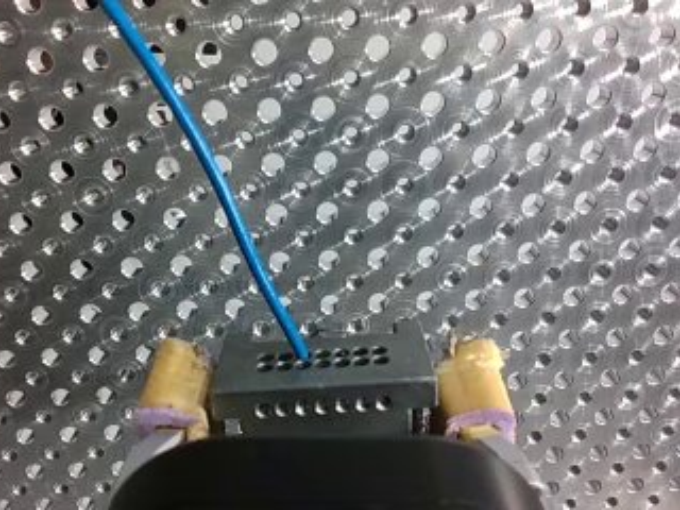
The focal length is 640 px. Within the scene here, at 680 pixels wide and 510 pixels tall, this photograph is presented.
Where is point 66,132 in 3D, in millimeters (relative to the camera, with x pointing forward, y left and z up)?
(242, 104, 46)

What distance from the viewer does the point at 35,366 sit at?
279 mm

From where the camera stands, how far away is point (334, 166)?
0.847 feet

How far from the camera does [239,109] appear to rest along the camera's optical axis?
0.810 feet

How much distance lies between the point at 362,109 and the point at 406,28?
0.033m

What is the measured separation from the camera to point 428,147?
0.845ft

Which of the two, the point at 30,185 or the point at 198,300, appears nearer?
the point at 30,185

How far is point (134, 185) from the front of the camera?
25.1 centimetres

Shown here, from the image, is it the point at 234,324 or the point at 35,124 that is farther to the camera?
the point at 234,324

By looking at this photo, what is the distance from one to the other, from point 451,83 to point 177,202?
117 mm

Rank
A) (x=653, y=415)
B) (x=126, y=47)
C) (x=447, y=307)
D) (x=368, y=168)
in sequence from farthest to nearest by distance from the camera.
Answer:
(x=653, y=415) > (x=447, y=307) > (x=368, y=168) > (x=126, y=47)

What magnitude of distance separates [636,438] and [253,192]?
22.1 cm

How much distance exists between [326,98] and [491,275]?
104 mm

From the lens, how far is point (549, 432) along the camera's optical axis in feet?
1.023

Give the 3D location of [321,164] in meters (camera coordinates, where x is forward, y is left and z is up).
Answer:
(0.258, 0.007, 0.036)

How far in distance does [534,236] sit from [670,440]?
13.3cm

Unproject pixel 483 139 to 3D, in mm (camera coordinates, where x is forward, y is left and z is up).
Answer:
(258, -57, 46)

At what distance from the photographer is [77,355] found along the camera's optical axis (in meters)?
0.278

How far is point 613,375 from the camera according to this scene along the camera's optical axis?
0.303 m

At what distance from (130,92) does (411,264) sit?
0.433ft

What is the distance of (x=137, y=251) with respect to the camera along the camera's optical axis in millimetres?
261

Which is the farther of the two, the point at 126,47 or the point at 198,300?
the point at 198,300

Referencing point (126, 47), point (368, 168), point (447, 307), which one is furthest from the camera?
point (447, 307)
